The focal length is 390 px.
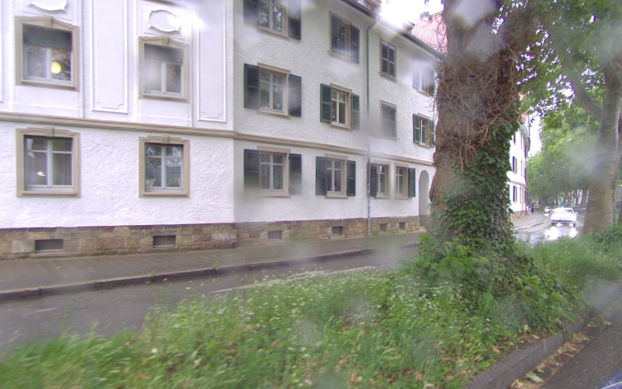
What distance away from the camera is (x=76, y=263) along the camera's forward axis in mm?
9615

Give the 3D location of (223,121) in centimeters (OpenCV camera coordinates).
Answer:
(-293, -237, 1292)

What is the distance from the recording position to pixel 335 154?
16532mm

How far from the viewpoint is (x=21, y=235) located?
10228 millimetres

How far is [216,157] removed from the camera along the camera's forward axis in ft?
42.0

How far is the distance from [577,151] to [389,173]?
161 feet

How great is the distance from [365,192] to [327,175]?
2199 millimetres

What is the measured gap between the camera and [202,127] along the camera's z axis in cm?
1253

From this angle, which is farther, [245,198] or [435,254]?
[245,198]

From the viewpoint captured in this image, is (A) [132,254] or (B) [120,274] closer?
(B) [120,274]

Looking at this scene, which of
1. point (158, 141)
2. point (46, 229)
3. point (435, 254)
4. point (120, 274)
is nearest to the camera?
point (435, 254)

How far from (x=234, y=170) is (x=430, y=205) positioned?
29.5 feet

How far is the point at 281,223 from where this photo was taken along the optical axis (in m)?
14.5

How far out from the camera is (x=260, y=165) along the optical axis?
1457 cm

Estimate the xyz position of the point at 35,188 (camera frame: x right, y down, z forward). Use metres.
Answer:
(-7.83, -0.15, 10.62)

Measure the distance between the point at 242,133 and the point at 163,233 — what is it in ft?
13.9

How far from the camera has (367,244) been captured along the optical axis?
561 inches

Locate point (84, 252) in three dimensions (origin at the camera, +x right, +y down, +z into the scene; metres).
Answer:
(-6.56, 1.62, 10.88)

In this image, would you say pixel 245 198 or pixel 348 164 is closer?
pixel 245 198

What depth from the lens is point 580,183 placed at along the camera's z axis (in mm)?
78161

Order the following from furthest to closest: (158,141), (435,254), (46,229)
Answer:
(158,141)
(46,229)
(435,254)

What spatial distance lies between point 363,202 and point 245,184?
21.4 ft

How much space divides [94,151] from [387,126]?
43.8ft
